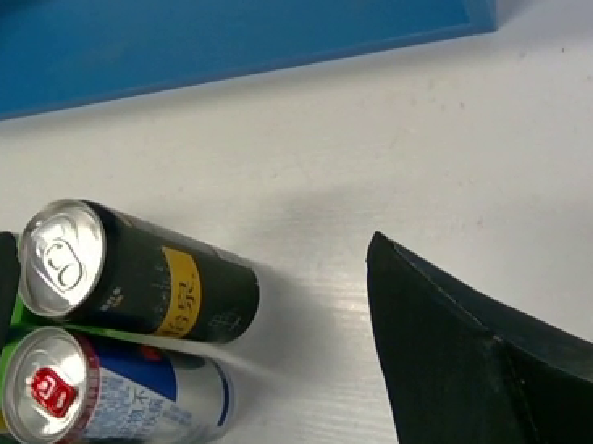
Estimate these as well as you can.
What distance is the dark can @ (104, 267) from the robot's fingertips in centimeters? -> 13.0 centimeters, roughly.
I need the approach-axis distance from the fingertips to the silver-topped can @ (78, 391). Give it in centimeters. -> About 2.1 centimeters.
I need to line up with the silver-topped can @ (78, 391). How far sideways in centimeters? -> It's 5.2 centimeters to the left.
